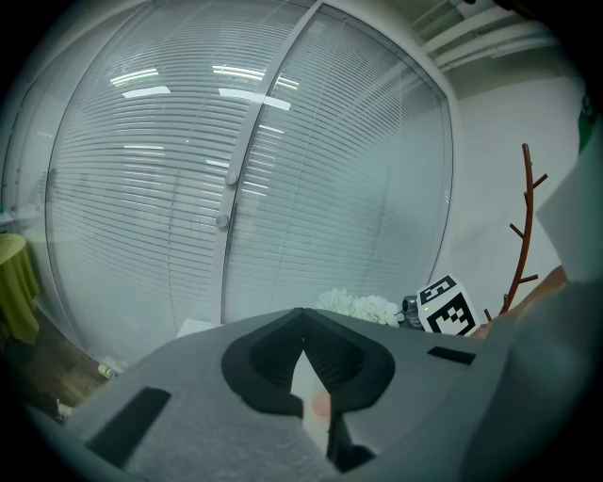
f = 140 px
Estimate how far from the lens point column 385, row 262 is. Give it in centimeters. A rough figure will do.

Somewhere near 56cm.

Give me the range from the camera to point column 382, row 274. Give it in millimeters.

Maybe 574mm.

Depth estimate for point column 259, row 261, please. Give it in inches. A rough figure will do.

Looks like 16in.

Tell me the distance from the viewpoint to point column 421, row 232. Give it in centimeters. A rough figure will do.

Somewhere near 60cm.

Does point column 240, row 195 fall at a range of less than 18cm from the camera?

nope

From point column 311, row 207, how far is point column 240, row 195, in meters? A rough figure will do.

About 0.21m.

